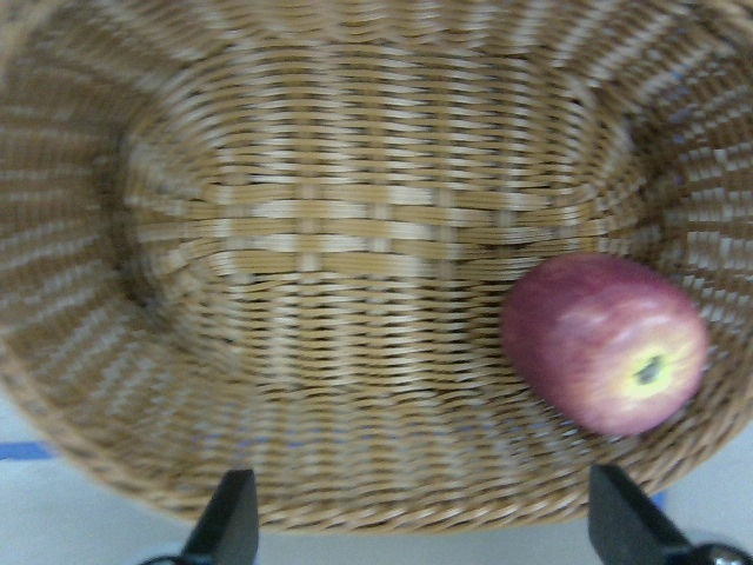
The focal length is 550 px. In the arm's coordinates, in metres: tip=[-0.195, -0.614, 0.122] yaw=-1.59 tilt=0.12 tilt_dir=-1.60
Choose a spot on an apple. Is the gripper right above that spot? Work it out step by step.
Apple: at (602, 336)
Going straight down, the gripper lands at: (373, 370)
Error right in the image ≈ 0.085 m
Error up in the image ≈ 0.028 m
Image right, in the arm's axes = (cos(yaw), sin(yaw)) = (cos(-1.59), sin(-1.59)) = (-0.019, -1.000)
Image up, in the arm's axes = (-sin(yaw), cos(yaw)) = (1.000, -0.019)
Move = error right × image right + error up × image up = 0.085 × (-0.019, -1.000) + 0.028 × (1.000, -0.019) = (0.026, -0.086) m
New position = tip + move = (-0.195, -0.614) + (0.026, -0.086) = (-0.169, -0.700) m
Length of the move = √(0.026² + (-0.086)²) = 0.090 m
Lined up (within 0.02 m)? 0.090 ≥ 0.02, so no
